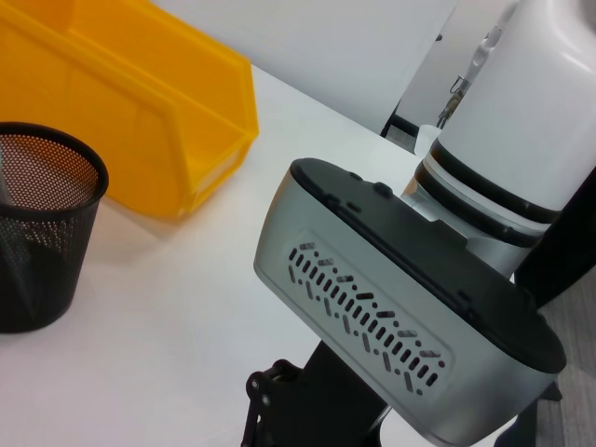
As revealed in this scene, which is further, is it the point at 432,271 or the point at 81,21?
the point at 81,21

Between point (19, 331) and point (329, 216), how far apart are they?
0.946 feet

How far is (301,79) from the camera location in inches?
33.21

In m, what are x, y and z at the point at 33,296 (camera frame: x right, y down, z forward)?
(-0.156, 0.043, 0.344)

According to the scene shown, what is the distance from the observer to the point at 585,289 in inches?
95.95

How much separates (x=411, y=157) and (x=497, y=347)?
70.8 centimetres

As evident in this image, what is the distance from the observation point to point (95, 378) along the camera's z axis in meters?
0.354

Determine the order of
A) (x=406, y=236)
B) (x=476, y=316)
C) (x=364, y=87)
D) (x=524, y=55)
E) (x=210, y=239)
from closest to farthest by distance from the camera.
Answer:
(x=476, y=316) → (x=406, y=236) → (x=524, y=55) → (x=210, y=239) → (x=364, y=87)

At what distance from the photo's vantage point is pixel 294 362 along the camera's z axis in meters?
0.428

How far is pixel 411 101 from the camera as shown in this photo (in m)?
2.761

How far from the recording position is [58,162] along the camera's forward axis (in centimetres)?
36.3

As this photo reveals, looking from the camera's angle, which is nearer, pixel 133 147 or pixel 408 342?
pixel 408 342

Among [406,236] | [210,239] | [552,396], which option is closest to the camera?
[406,236]

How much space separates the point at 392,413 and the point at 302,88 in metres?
0.548

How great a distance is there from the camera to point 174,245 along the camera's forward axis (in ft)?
1.548

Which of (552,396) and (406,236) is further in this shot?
(552,396)

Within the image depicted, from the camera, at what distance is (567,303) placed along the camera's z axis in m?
2.281

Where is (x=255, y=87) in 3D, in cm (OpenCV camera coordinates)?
(-4.9, -18.9, 77.3)

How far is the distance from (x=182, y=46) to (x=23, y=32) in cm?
14.4

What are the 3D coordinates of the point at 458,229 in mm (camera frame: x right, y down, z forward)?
(54, 1, 186)

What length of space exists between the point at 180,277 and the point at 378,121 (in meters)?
0.499

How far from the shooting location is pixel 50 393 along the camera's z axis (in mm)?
336

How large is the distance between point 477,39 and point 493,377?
8.676 feet
